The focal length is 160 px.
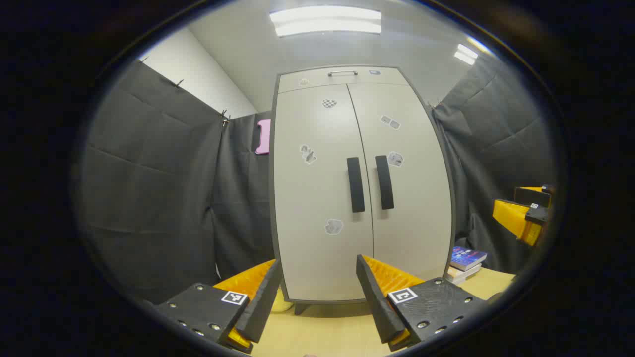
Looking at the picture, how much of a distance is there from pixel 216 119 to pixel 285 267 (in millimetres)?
1322

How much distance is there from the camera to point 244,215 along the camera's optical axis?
3.151 ft

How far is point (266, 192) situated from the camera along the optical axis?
1010mm

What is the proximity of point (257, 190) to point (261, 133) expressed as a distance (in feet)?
1.66

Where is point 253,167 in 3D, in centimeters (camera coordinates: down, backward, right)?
(-11.4, -104.6, -44.0)

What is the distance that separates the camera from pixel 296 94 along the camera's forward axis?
49.4 cm

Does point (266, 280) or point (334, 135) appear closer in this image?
point (266, 280)

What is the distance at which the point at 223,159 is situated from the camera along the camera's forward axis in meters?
1.01

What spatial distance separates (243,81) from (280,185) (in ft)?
8.22

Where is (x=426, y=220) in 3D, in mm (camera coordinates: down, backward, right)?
(122, -348, 300)

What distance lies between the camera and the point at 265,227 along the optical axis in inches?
37.95

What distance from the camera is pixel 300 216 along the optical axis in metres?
0.41

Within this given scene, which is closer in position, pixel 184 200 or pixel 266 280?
pixel 266 280

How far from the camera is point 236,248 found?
35.44 inches

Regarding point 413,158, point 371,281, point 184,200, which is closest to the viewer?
point 371,281

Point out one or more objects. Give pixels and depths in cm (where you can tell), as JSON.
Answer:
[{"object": "wooden floor", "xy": [327, 332]}, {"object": "pale grey double-door shoe cabinet", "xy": [357, 189], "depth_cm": 36.4}]

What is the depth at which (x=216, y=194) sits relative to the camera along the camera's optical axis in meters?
0.95

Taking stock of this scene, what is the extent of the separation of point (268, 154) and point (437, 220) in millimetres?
1071
